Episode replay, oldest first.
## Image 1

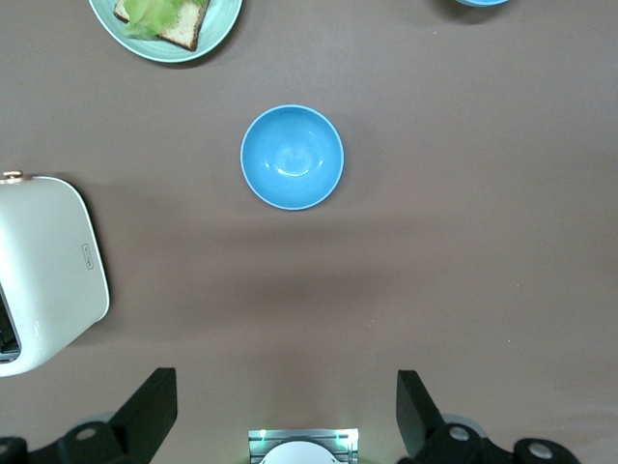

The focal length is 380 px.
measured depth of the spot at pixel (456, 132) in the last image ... 530mm
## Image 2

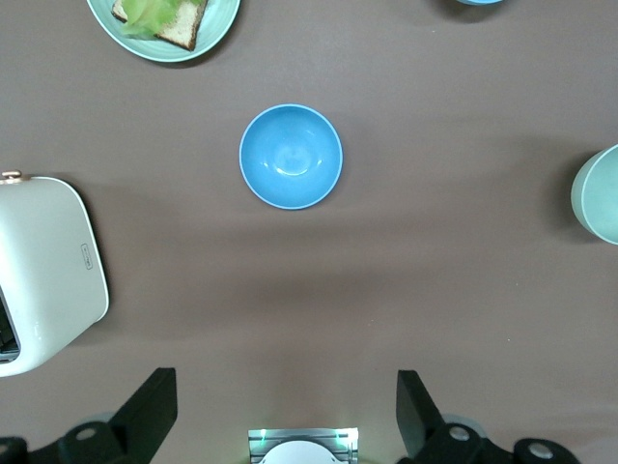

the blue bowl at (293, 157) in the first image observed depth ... 528mm
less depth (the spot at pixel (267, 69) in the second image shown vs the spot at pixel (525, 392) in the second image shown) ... the spot at pixel (267, 69) in the second image shown
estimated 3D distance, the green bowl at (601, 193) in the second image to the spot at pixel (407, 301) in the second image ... 316mm
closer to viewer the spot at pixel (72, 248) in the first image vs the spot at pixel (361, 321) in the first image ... the spot at pixel (72, 248) in the first image
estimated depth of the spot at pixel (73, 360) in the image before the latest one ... 628mm
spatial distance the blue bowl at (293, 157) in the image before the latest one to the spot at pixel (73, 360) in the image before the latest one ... 505mm
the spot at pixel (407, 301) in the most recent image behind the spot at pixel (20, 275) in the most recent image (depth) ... 176mm
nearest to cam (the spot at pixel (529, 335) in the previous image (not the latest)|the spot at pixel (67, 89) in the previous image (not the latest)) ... the spot at pixel (67, 89) in the previous image (not the latest)
